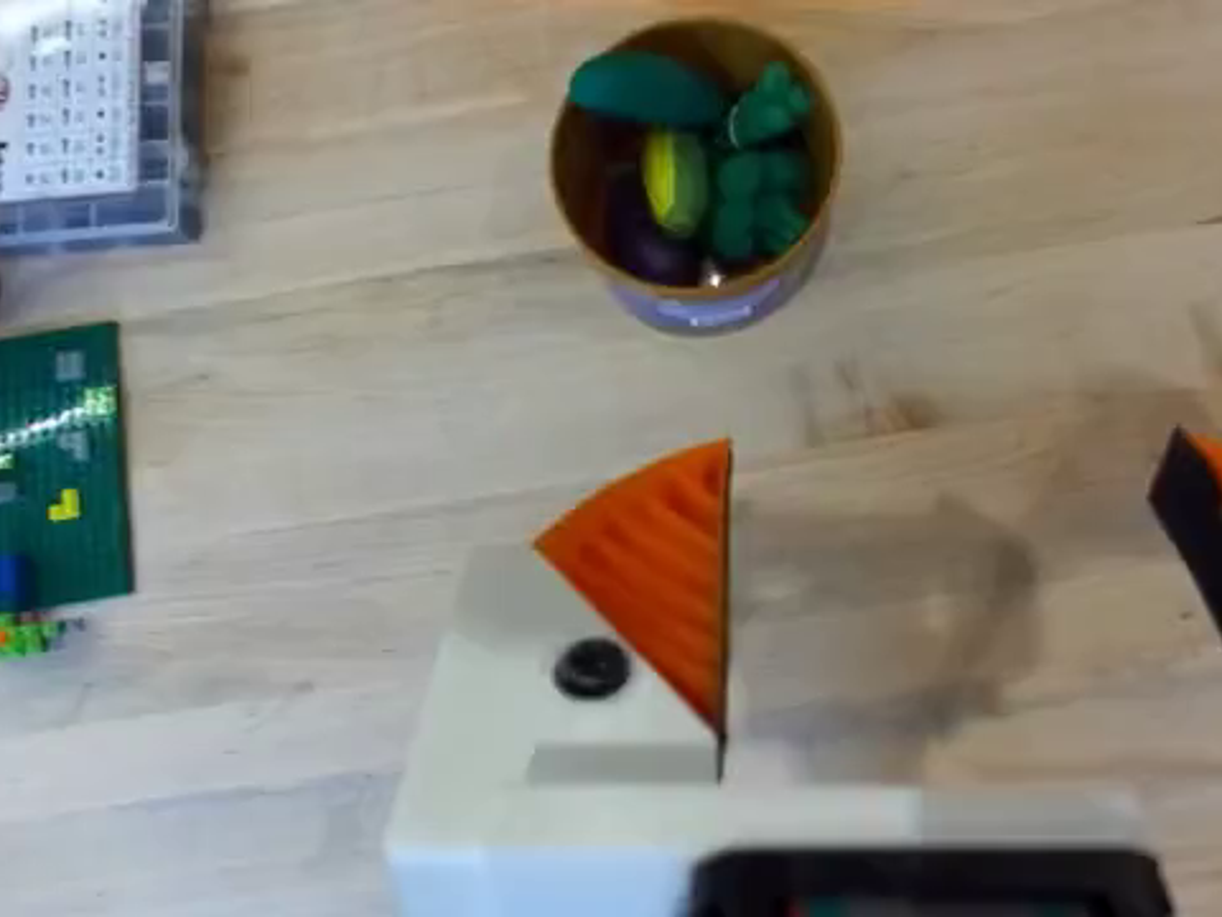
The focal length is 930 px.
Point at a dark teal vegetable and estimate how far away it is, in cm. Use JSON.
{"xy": [645, 87], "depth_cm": 40.2}
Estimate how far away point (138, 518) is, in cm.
44.5
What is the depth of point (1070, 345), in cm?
42.8
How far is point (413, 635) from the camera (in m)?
0.43
